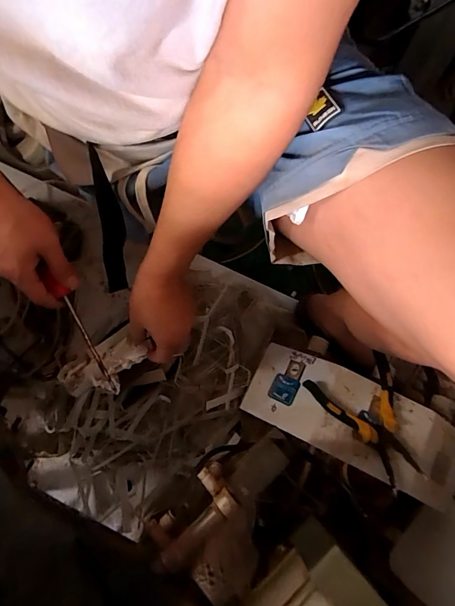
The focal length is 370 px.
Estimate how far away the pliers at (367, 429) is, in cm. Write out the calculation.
Edge pixels: (303, 381), (397, 493)
Actual size parallel to the image plane ≈ 20.1 cm
Size in pixels = √((397 - 303)² + (493 - 381)²) = 146 px
Distance = focal length × actual size / size in pixels = 370 × 20.1 / 146 = 50.9 cm
